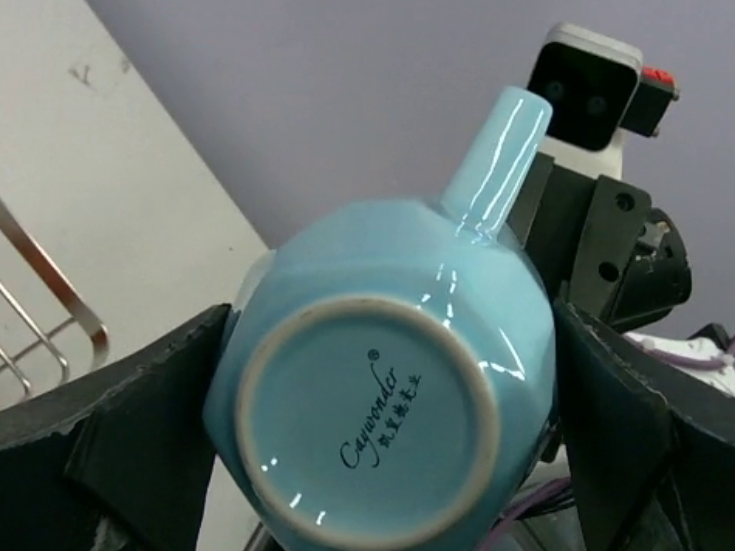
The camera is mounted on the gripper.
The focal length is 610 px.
Q1. Is the spot at [130, 395] further away from the camera than the spot at [650, 61]? (Y/N)
A1. N

Q2. How far is it from the spot at [10, 206] over to the spot at [316, 318]? Use centimetres. Just the number.
A2. 48

Q3. how far away is the spot at [112, 462] from the camera in this shot
Use centimetres. Just the number.
A3. 9

Q4. Which is more close to camera, the spot at [494, 280] or the spot at [10, 206]?
A4. spot at [494, 280]

Q5. From the spot at [112, 462], how far is the spot at [133, 206]? Use centimetres. Just the number.
A5. 56

